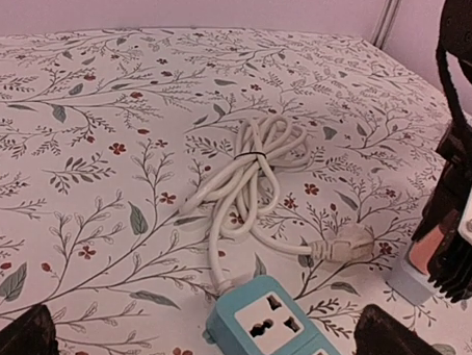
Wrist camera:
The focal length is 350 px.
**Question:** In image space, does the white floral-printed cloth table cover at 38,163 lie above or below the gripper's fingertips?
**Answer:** above

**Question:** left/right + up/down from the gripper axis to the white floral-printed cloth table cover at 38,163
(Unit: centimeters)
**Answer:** left: 15.6 cm, down: 5.5 cm

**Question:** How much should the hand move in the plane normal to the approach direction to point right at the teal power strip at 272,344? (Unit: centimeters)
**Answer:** right: 4.0 cm, down: 9.6 cm

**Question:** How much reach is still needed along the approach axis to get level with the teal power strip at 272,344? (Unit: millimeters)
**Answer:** approximately 58 mm

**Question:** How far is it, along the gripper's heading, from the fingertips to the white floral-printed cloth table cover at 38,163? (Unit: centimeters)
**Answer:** approximately 21.0 cm

